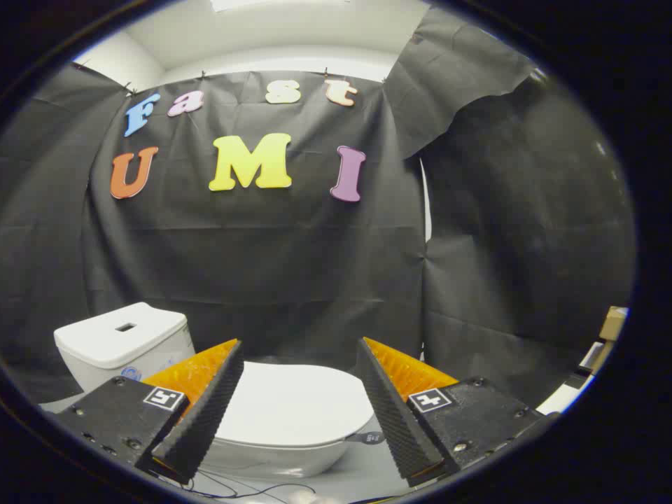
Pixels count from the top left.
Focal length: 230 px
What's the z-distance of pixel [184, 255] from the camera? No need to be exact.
Approximately 90 centimetres.

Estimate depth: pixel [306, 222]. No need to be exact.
Roughly 101 centimetres from the viewpoint.

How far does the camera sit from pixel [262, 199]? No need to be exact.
Maybe 96 centimetres.

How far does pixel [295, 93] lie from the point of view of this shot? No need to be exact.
That's 93 centimetres.

